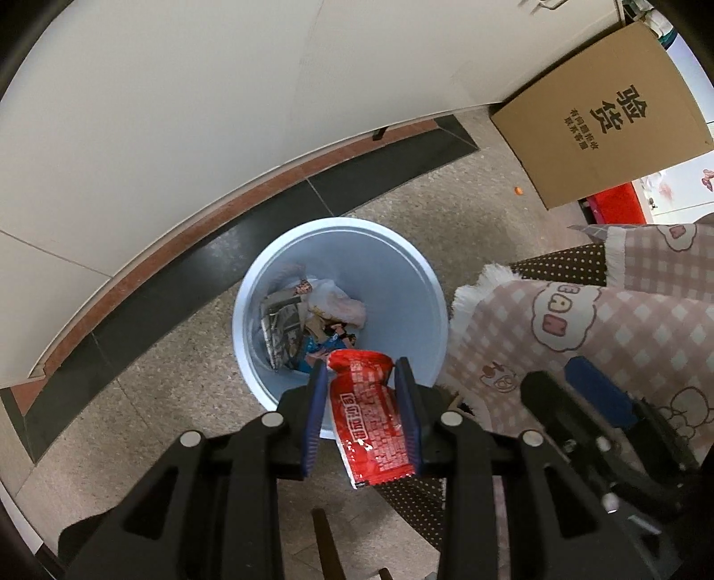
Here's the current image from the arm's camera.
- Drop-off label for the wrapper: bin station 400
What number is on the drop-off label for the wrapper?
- 400
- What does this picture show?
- A black gripper holds a red wrapper over a round, pale bin with some rubbish in it, on a speckled floor beside a checked cloth and a cardboard box.
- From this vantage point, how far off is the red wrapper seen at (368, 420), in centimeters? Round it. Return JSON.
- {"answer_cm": 11}
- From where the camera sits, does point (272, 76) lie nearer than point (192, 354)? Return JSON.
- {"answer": true}
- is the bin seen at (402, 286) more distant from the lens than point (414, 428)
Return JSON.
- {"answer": true}
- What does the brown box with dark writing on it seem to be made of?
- Cardboard
